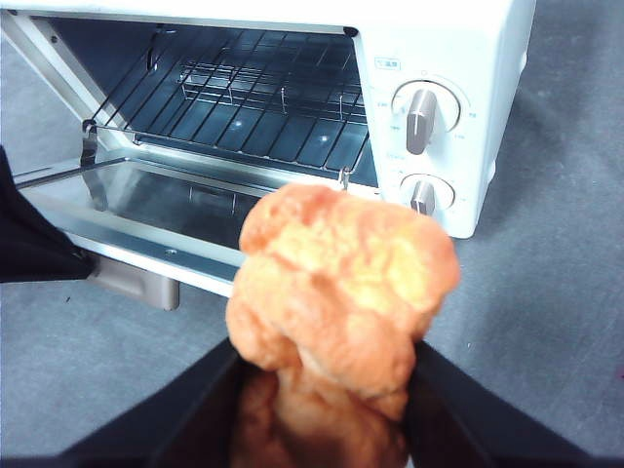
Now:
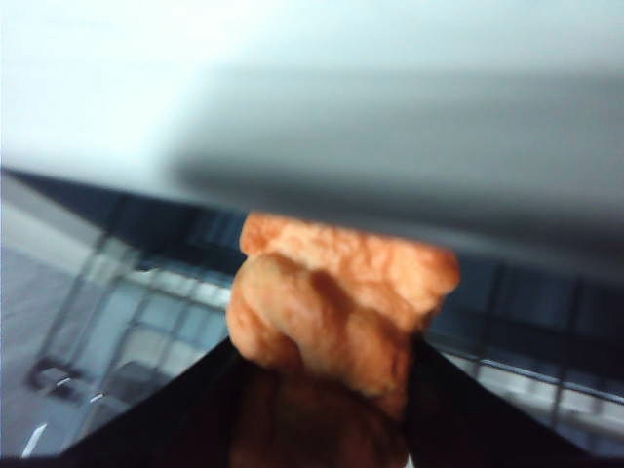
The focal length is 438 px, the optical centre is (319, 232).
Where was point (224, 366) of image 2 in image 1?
on the gripper
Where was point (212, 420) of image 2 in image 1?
on the gripper
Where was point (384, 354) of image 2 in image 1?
moved
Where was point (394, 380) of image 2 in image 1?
moved
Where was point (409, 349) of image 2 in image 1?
on the gripper
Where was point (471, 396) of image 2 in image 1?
on the gripper
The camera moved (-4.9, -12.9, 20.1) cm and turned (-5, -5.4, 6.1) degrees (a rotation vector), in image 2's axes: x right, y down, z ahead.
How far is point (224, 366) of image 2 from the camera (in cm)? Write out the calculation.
Same point in image 1: it moves with the camera, so can't triangulate
Depth by eye ≈ 9.6 cm
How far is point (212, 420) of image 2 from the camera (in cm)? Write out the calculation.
Same point in image 1: it moves with the camera, so can't triangulate
Depth by eye ≈ 8.9 cm
